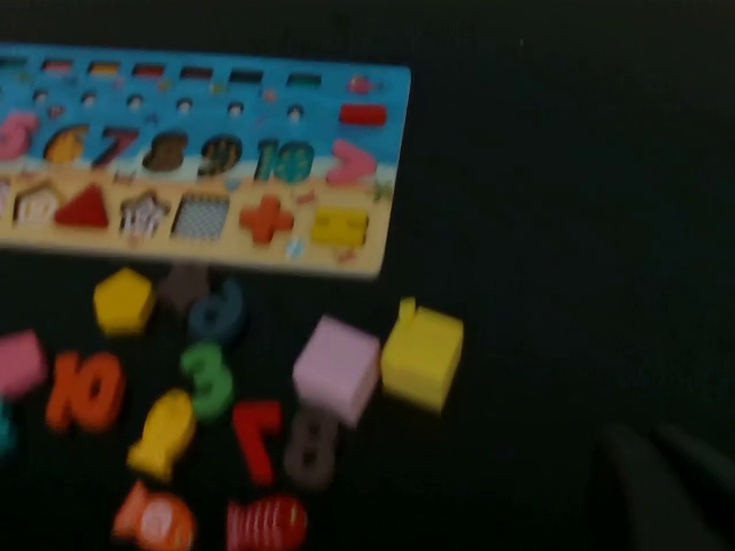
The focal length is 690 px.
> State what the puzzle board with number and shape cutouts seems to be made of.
Painted wood, it seems
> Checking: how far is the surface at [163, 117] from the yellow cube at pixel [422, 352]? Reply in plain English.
roughly 293 mm
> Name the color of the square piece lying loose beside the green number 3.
No square piece there; a yellow fish-shaped one is.
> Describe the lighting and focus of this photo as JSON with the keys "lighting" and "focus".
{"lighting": "dim", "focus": "blurry"}
